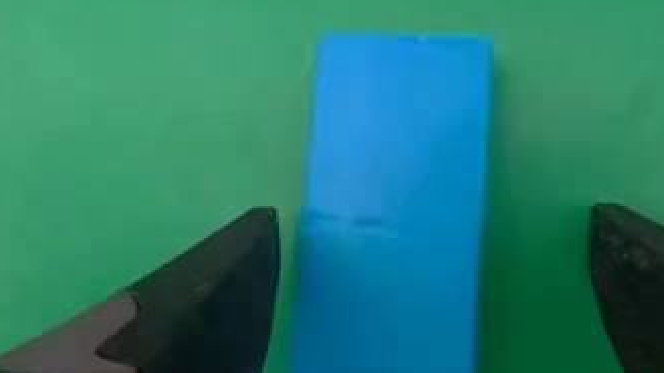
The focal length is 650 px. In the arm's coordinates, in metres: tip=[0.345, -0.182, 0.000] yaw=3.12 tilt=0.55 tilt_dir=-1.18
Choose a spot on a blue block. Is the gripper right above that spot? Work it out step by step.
Blue block: at (392, 222)
Spot straight below the gripper: (431, 232)
Offset right in the image ≈ -0.005 m
Offset up in the image ≈ 0.002 m
Image right, in the arm's axes = (cos(yaw), sin(yaw)) = (cos(3.12), sin(3.12)) = (-1.000, 0.022)
Image up, in the arm's axes = (-sin(yaw), cos(yaw)) = (-0.022, -1.000)
Move = offset right × image right + offset up × image up = -0.005 × (-1.000, 0.022) + 0.002 × (-0.022, -1.000) = (0.005, -0.002) m
New position = tip + move = (0.345, -0.182) + (0.005, -0.002) = (0.350, -0.184) m
Distance to move = √(0.005² + (-0.002)²) = 0.005 m
Lined up (within 0.02 m)? 0.005 < 0.02, so yes
